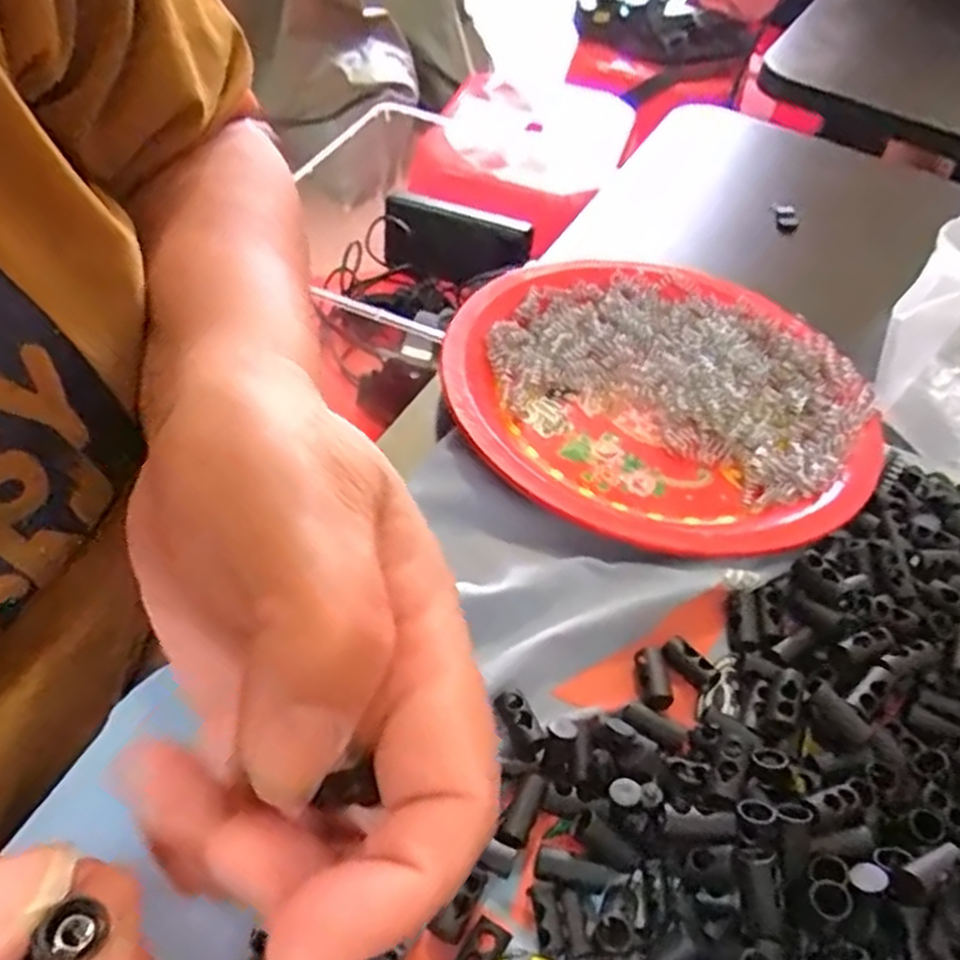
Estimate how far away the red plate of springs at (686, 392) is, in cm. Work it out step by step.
Edges: (442, 343), (875, 489)
Real size ≈ 17.8 cm
Apparent size = √((875 - 442)² + (489 - 343)²) = 457 px
Focal length ≈ 760 px
Depth = focal length · real size / apparent size = 760 · 17.8 / 457 = 29.6 cm
